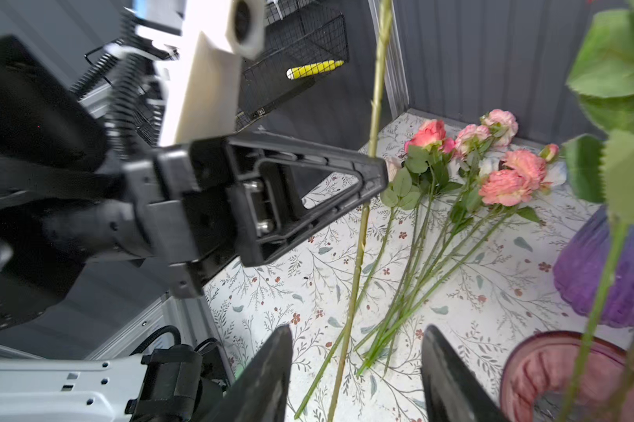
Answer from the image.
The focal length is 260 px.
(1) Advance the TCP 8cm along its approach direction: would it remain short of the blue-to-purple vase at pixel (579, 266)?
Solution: Yes.
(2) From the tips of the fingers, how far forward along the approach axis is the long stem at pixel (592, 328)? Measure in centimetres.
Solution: 4.8cm.
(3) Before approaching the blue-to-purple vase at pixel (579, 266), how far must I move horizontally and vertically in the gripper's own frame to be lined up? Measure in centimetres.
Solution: 27.7cm to the right, then 13.8cm down.
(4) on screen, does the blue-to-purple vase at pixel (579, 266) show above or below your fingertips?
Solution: Above.
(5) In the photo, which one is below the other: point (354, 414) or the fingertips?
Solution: Point (354, 414).
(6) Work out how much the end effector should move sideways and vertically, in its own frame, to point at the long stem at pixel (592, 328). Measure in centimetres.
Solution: 15.0cm to the right, then 6.1cm down.
